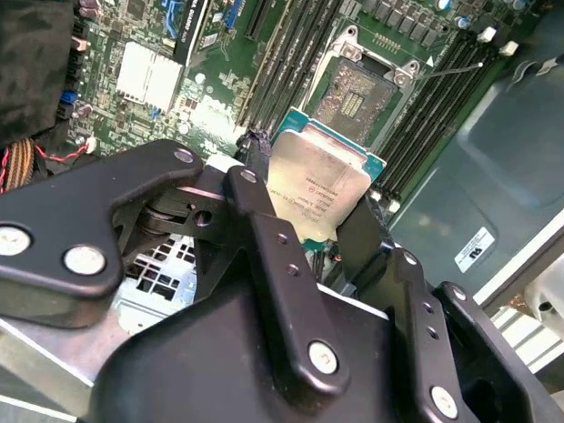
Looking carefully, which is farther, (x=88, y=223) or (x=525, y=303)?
(x=525, y=303)

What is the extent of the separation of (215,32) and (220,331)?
226 millimetres

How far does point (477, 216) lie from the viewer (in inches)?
9.57

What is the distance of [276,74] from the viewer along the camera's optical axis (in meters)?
0.285

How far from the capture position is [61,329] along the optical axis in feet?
0.202

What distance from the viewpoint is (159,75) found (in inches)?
11.22

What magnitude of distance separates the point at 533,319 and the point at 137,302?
44.9 centimetres

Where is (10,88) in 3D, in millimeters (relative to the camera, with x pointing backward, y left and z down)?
(-222, 169, -76)

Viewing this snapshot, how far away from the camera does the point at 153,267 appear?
0.340 m

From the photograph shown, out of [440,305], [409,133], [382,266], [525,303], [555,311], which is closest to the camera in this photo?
[440,305]

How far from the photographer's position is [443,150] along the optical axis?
0.313m

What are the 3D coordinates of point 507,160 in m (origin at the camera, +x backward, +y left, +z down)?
(-0.240, -0.152, -0.034)

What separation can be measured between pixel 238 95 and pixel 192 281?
7.01 inches

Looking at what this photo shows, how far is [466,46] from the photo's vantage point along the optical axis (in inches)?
10.61

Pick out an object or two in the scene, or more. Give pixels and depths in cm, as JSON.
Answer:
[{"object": "cpu", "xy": [316, 191], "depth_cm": 15.0}, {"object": "socket", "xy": [367, 85], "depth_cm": 28.7}]

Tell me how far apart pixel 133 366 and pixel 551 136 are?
0.825 feet

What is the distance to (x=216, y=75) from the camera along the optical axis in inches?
11.47

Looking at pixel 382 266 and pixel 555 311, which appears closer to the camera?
pixel 382 266
